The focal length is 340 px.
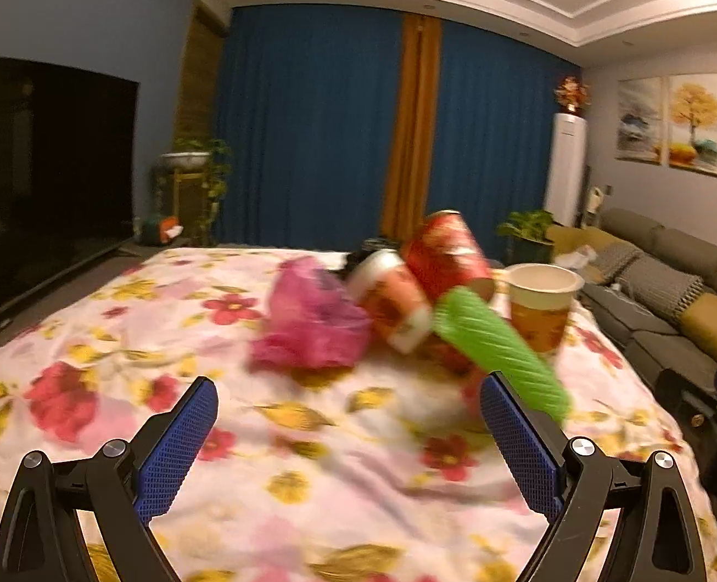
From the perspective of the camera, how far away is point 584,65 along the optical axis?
2319 mm

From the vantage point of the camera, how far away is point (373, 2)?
7.050ft

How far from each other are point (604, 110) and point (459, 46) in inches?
60.87

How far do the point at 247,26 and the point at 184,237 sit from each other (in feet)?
7.409

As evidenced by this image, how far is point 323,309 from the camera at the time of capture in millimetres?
254

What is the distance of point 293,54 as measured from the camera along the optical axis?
2.420 m

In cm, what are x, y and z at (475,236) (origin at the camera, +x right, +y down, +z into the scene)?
(111.9, -52.3, 304.3)

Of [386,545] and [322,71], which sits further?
[322,71]

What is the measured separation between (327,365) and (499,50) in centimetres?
350.5

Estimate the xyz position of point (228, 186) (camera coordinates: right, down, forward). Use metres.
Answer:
(-1.199, -0.972, 2.830)

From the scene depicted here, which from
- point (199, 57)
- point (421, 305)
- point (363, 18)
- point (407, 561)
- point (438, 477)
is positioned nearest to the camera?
point (407, 561)

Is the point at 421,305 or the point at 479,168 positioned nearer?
the point at 421,305

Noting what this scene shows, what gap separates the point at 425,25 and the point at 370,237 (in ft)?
7.112

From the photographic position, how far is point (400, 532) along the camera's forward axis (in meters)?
0.139

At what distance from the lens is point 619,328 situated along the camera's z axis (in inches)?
49.56

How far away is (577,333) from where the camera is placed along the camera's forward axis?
31.9 cm

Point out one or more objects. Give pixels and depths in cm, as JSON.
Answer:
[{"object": "crumpled pink bag", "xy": [312, 317], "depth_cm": 24.9}, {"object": "tipped white-and-red cup", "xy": [395, 304], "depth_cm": 28.3}, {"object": "ribbed green sleeve", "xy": [504, 350], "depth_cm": 19.1}, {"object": "red can", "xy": [449, 257], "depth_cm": 27.5}, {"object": "floral-covered tabletop", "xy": [298, 465], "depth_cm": 17.8}, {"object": "upright paper cup", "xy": [543, 304], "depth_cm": 23.3}]

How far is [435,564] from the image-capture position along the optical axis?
0.392 ft
